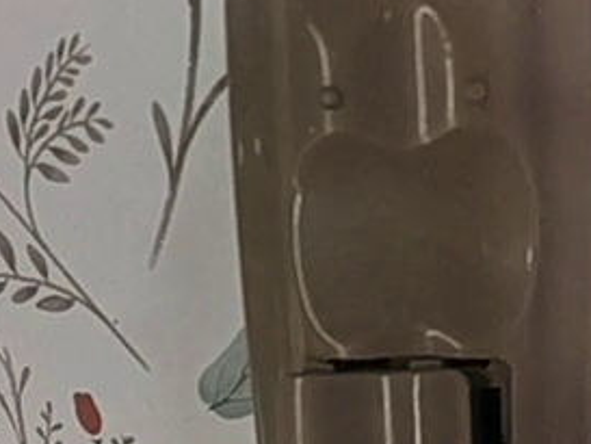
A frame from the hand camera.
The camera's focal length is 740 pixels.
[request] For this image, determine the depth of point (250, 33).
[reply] roughly 3.6 inches
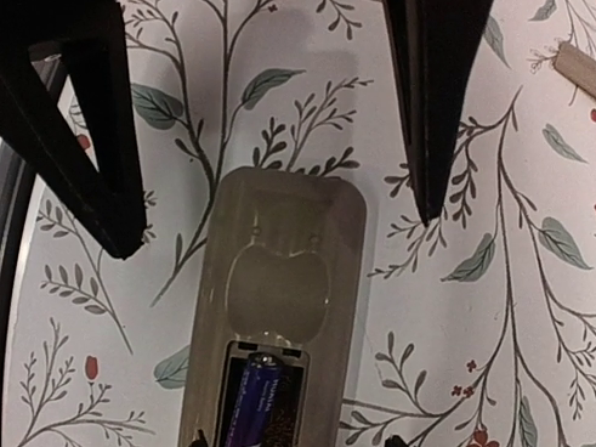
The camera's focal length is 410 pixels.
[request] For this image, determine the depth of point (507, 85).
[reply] roughly 6.4 inches
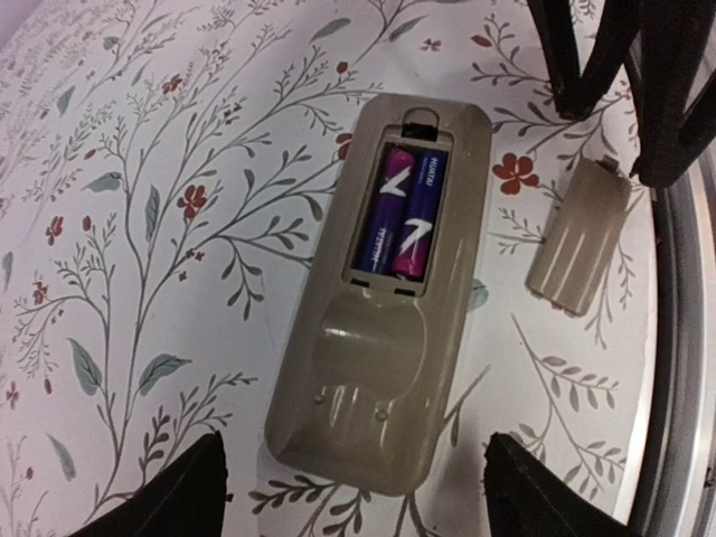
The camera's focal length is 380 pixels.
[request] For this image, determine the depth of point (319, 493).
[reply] roughly 4.2 inches
